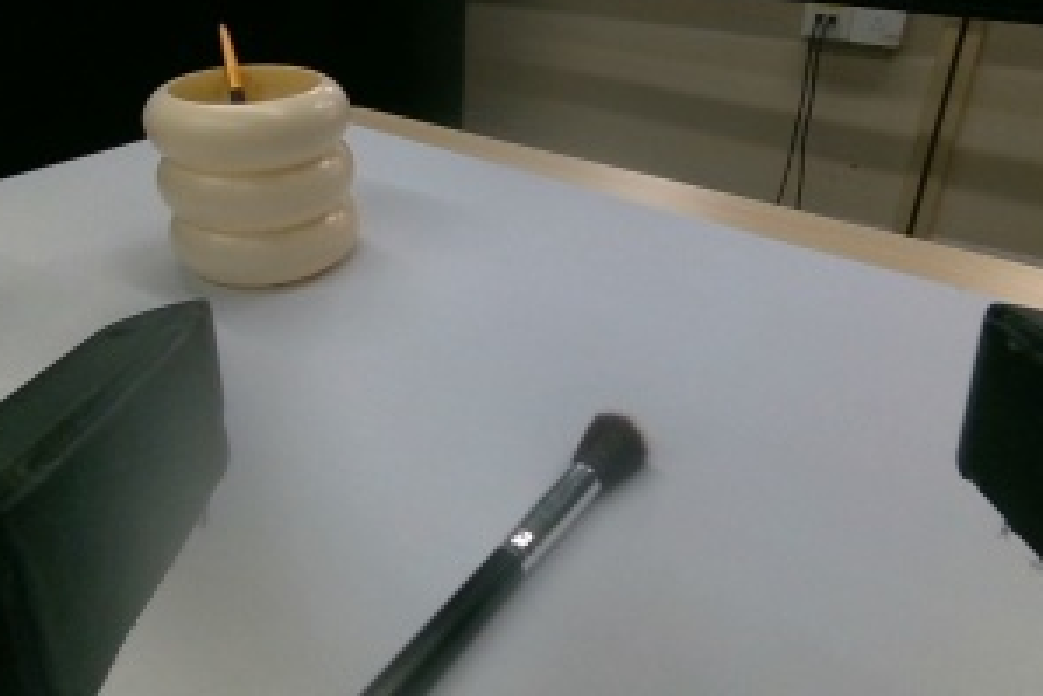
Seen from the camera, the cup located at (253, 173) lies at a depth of 14.6 inches.
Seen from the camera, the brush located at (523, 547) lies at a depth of 9.5 inches.
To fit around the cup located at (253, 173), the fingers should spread 3.8 inches.
